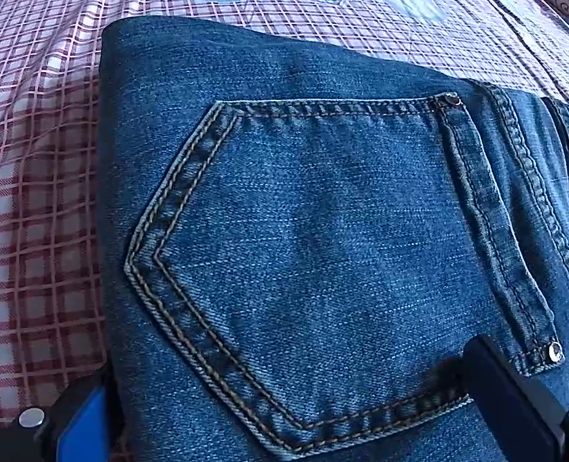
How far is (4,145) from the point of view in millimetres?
140

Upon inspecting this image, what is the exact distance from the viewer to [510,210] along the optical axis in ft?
0.43

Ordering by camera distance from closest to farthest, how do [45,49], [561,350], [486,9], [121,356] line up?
[121,356] < [561,350] < [45,49] < [486,9]

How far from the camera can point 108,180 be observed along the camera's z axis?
0.10m

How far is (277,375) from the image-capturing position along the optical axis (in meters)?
0.09

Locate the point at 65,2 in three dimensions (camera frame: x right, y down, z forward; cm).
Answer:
(-16.1, -16.5, 20.4)

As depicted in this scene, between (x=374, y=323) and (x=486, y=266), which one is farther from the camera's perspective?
(x=486, y=266)

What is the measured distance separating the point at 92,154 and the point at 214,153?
75mm

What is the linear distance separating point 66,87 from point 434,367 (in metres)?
0.20

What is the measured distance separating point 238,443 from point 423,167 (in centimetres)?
10.7

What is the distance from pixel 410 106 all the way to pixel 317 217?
0.230 feet

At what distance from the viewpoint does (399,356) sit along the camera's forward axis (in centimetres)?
9.5

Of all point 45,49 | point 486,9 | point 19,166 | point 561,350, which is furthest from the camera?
point 486,9

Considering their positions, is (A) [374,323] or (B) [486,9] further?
(B) [486,9]

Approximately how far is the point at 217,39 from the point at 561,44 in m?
0.53

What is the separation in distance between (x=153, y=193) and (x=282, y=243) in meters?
0.04

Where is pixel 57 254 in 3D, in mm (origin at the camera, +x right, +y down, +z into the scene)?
(-84, 8, 123)

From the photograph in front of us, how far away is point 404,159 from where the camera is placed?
127mm

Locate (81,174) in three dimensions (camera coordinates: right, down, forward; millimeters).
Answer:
(-84, -23, 140)

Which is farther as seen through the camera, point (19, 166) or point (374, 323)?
point (19, 166)

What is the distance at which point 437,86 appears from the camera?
0.15 m

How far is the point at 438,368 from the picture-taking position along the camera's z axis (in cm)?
9.6

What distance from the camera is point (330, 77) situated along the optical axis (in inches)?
5.24
